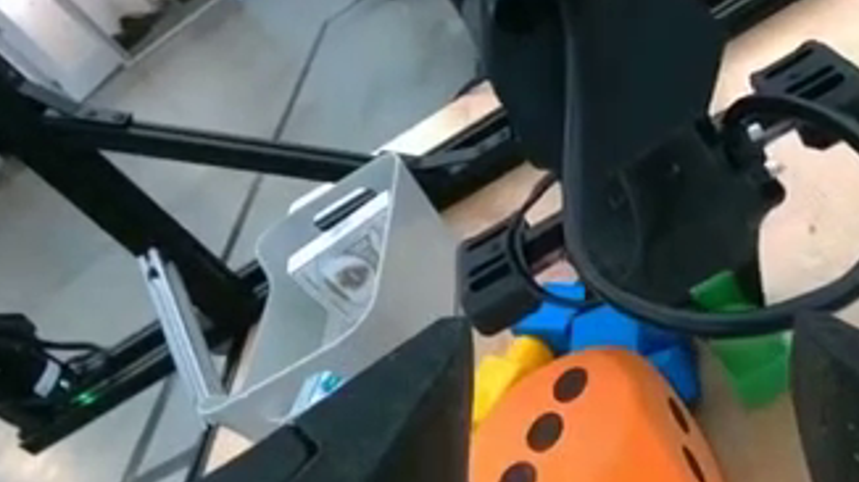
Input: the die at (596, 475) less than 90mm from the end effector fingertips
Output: No.
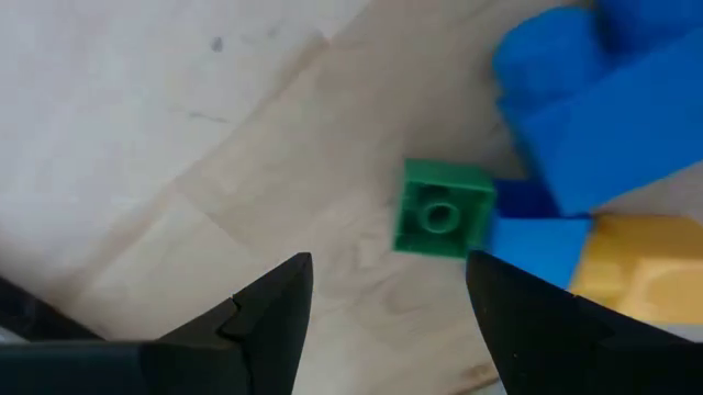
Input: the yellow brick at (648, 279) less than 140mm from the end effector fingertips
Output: Yes.
